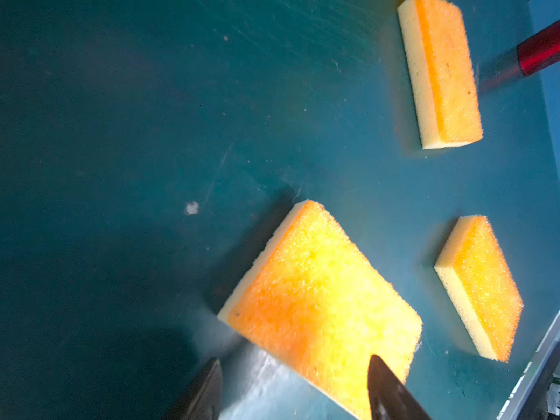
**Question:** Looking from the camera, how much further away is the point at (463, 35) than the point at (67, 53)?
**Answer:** 0.117 metres

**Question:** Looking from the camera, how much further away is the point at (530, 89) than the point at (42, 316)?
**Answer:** 0.277 metres

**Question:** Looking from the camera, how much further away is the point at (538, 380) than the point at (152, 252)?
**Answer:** 0.169 metres

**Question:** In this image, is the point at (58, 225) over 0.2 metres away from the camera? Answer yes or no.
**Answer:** no

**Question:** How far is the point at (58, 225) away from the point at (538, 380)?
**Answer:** 0.496 metres

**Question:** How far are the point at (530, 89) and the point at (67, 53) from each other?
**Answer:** 0.551 metres

